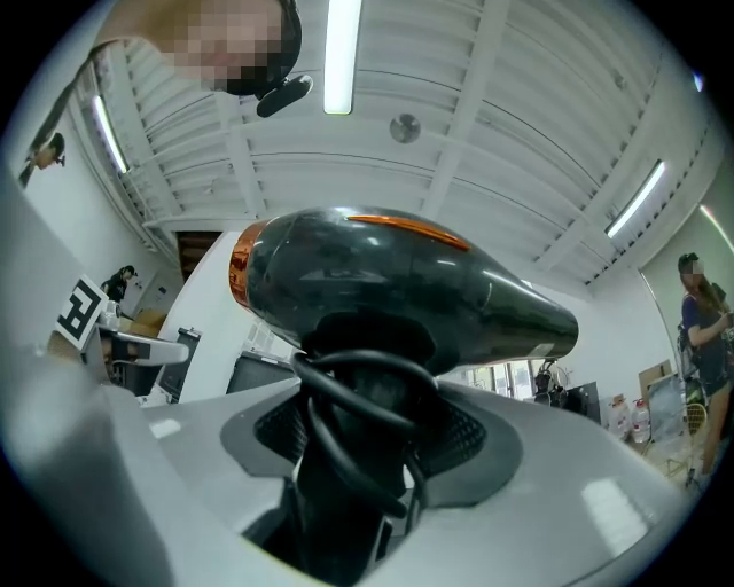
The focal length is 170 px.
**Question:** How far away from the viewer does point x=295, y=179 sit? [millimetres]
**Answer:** 1506

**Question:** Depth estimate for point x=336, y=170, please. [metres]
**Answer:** 1.428

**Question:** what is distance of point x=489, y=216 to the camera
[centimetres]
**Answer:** 158.5

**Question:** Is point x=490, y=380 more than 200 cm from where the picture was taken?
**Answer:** yep

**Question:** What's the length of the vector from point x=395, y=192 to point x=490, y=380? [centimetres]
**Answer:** 646.8

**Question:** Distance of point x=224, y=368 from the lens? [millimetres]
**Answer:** 1056

